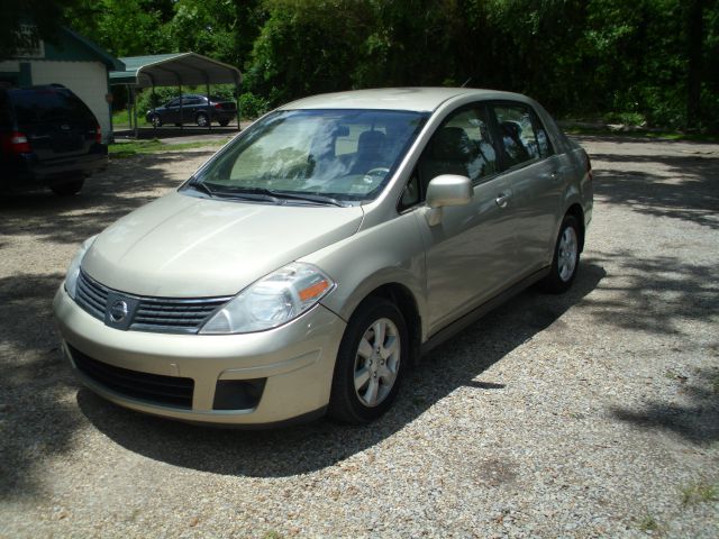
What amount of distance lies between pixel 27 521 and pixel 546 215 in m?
4.14

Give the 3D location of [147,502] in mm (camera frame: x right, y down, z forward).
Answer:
(-938, 1033, 3385)

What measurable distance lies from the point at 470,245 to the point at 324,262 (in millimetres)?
1354

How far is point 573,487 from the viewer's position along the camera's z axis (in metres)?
3.47

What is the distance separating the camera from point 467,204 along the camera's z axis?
4805mm

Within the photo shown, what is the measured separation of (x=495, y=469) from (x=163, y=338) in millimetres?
1686

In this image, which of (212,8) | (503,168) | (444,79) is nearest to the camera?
(503,168)

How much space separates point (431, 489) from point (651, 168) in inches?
537

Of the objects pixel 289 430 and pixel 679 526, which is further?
pixel 289 430

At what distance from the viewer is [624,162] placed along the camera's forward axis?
55.4 ft

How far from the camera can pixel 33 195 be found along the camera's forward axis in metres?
12.9

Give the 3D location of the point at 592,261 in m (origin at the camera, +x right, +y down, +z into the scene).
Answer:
(2.38, -0.09, 7.80)

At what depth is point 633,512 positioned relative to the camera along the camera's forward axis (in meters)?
3.27

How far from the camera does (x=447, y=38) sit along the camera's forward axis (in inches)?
1062

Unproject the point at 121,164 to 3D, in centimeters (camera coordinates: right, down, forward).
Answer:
(-553, -245, 1778)

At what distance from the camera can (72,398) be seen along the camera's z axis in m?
4.47

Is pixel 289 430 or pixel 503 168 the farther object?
pixel 503 168

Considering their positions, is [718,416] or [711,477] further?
[718,416]

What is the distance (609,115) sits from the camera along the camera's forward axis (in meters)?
29.7

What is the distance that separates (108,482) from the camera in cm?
356

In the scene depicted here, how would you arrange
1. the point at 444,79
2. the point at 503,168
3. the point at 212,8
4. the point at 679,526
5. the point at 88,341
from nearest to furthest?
the point at 679,526 < the point at 88,341 < the point at 503,168 < the point at 444,79 < the point at 212,8

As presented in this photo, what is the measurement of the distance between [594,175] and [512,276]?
9.85 m

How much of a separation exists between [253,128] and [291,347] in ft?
7.91
